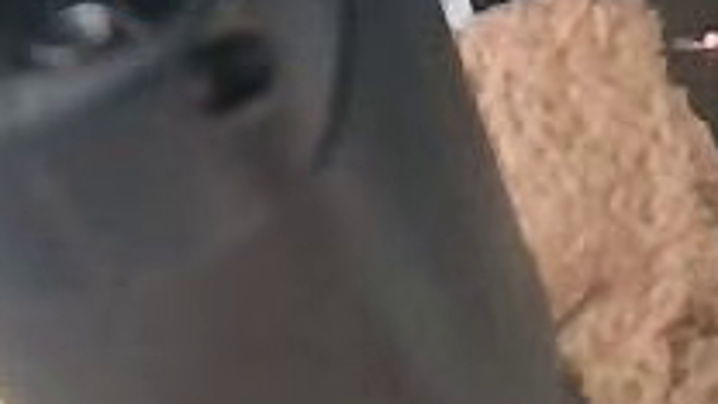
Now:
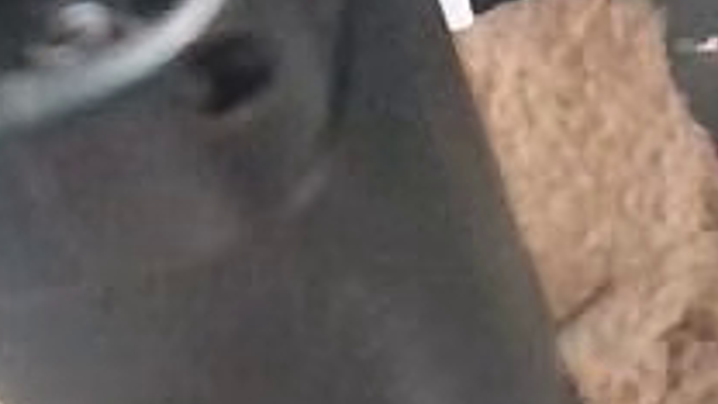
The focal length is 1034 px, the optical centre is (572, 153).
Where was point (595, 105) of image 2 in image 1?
moved
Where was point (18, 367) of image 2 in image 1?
on the gripper
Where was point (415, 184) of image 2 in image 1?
on the gripper
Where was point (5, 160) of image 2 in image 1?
on the gripper
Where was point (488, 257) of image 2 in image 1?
on the gripper
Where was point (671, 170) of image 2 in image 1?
moved
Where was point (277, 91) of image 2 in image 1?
on the gripper
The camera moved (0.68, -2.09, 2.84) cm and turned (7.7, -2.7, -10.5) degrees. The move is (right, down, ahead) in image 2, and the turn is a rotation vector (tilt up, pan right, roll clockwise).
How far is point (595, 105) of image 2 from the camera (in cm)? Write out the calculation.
In image 1: it moved, so can't triangulate
Depth by eye ≈ 10.1 cm
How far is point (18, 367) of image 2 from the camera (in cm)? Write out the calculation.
In image 1: it moves with the camera, so can't triangulate
Depth by eye ≈ 5.7 cm
